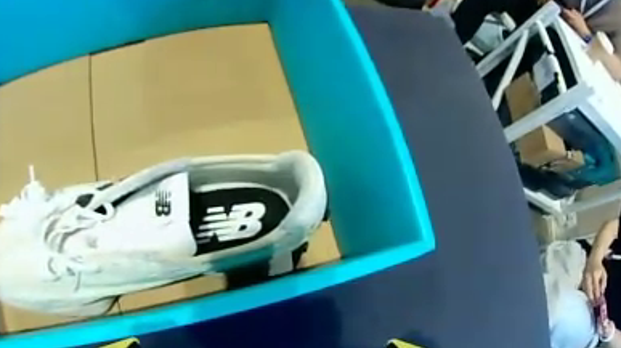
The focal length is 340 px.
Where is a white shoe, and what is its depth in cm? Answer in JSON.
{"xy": [154, 231], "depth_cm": 19.2}
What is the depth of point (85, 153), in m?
0.29
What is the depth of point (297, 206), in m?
0.20
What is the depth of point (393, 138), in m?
0.19
